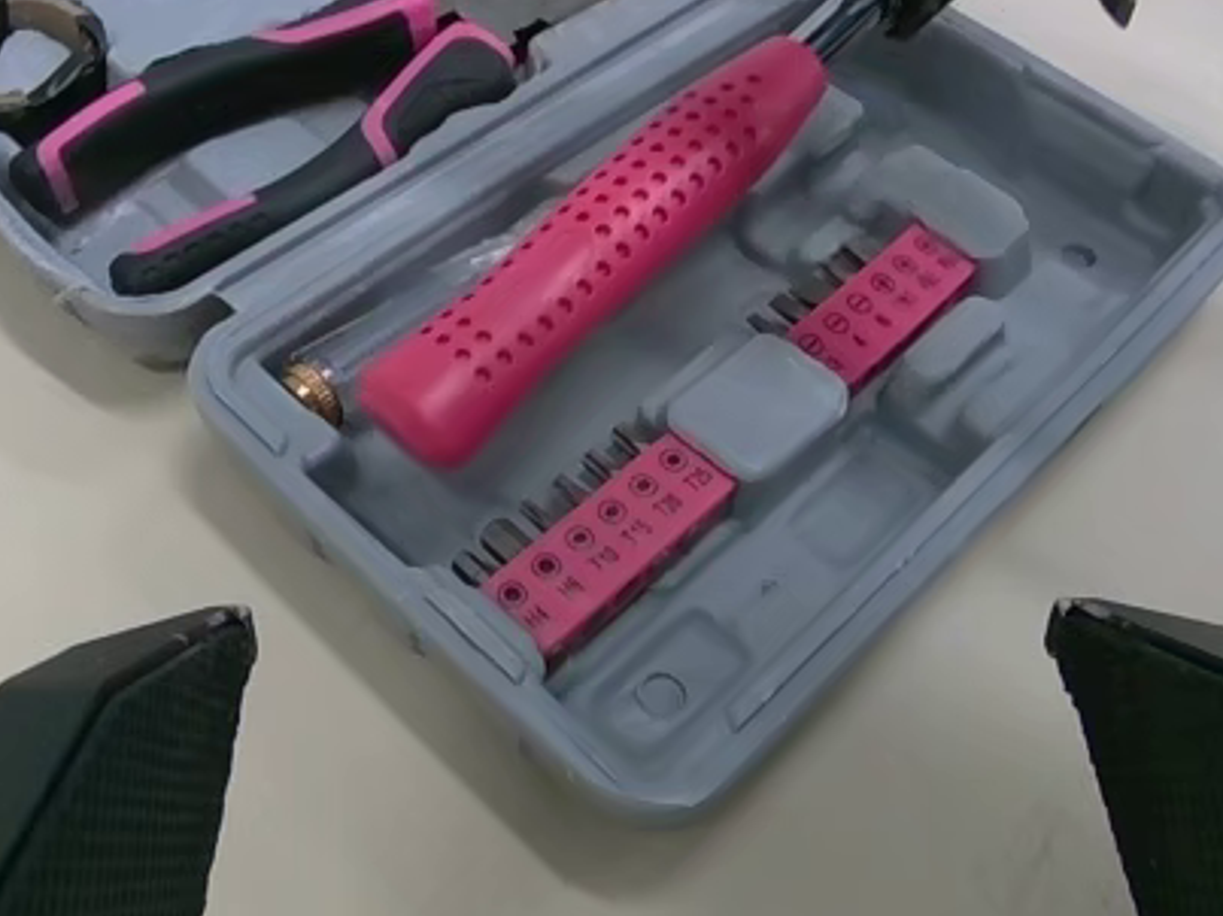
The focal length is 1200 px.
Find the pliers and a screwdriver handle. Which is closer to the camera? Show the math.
Pliers: at (423, 40), depth: about 27.0 cm
Screwdriver handle: at (441, 386), depth: about 19.1 cm
Comparison: 19.1 < 27.0
Closer: screwdriver handle
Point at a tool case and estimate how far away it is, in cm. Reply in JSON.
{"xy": [1090, 229], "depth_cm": 25.4}
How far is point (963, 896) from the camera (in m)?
0.184
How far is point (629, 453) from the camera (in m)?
0.212
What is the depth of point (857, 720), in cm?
19.8
